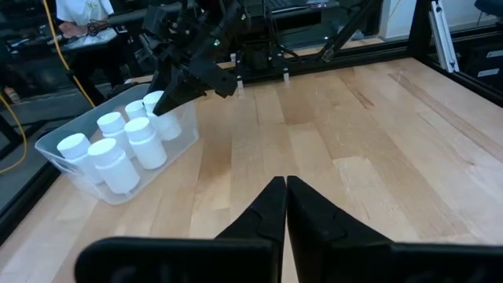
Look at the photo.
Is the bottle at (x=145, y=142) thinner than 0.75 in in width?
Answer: Nope
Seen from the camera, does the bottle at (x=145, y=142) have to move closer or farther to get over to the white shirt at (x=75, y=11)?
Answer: Farther
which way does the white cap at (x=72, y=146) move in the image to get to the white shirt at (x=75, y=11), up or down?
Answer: Up
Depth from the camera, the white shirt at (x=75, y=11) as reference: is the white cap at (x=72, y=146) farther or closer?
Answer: Closer
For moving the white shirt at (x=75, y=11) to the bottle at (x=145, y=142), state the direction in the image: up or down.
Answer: Down
